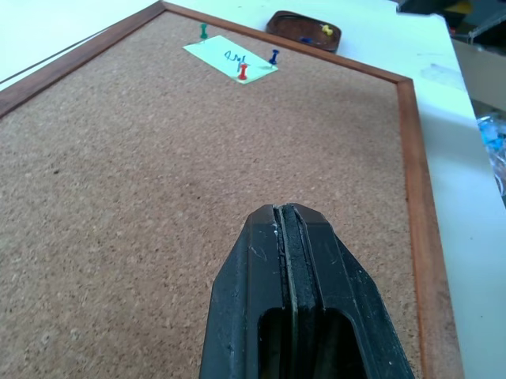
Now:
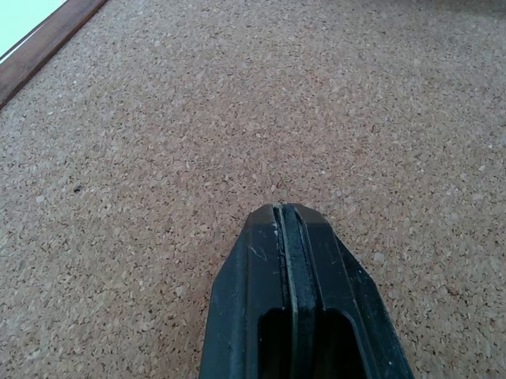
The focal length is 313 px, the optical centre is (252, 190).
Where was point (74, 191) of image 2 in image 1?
[54, 173]
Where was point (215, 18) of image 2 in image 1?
[167, 83]
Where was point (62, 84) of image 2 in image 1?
[51, 108]
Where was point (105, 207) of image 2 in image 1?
[75, 184]
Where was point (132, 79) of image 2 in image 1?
[103, 112]
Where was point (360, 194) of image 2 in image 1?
[239, 193]
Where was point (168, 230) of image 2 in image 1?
[116, 200]
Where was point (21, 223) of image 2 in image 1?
[13, 187]
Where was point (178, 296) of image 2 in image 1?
[117, 235]
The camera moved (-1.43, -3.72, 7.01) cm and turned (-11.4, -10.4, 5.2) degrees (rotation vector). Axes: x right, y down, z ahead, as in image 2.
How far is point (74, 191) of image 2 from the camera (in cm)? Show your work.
In image 1: (54, 173)
Lens distortion: small
Corrected for the turn = (54, 173) rotated by (11.4, 10.4, -5.2) degrees = (119, 128)
Shift in y = 128 - 191 = -63 px
Pixels from centre = 128 - 190 = -62 px
Depth = (focal length * move down - pixels from centre * move ahead) / shift = (313 * (-3.72) - (-62) * 7.01) / (-63) = (-1164.36 - (-434.62)) / (-63) = -729.74 / (-63) = 11.6 cm
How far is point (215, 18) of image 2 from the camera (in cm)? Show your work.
In image 1: (167, 83)
Lens distortion: small
Corrected for the turn = (167, 83) rotated by (11.4, 10.4, -5.2) degrees = (208, 19)
Shift in x = 208 - 215 = -7 px, too small to triangulate
Depth by eye ≈ 16.5 cm
